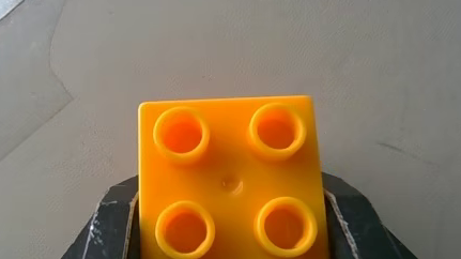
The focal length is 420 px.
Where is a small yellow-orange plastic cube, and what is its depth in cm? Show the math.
Location: (233, 208)
Edge pixels: (139, 193), (321, 185)
Span in pixels = √((321 − 139)² + (193 − 185)²) = 182 px
True span ≈ 3.4 cm
Distance = focal length × true span / span in pixels = 420 × 3.4 / 182 = 7.8 cm
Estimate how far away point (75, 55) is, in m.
0.13
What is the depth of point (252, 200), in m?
0.08
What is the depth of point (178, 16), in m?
0.13
